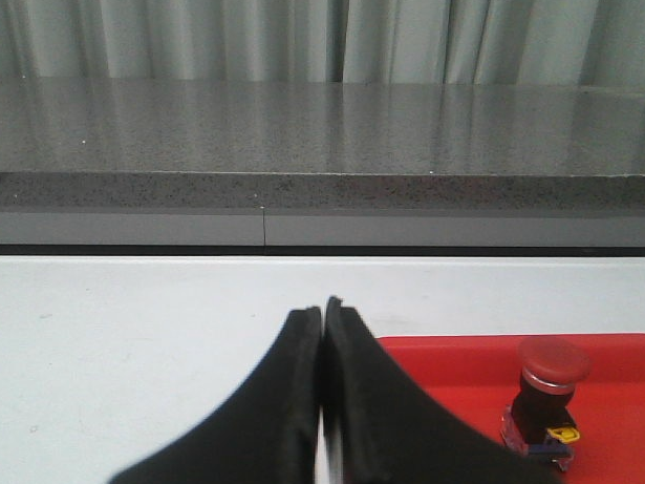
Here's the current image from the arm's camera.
[request] how far the spot at (140,420) from the spot at (451,204)
Report lengths in mm. Number only.
[reply] 359
[request] how far the spot at (594,424) from the spot at (502,252)
Report lengths in mm. Number only.
[reply] 257
[request] how far the spot at (384,430) from the spot at (347,209)
Report lengths in mm. Number only.
[reply] 483
[request] From this vantage point, how far off is the spot at (347,209)? Report lengths in mm. Number only.
[reply] 548
[request] Which is closest to the camera between the spot at (502,252) and the spot at (140,420)?
[reply] spot at (140,420)
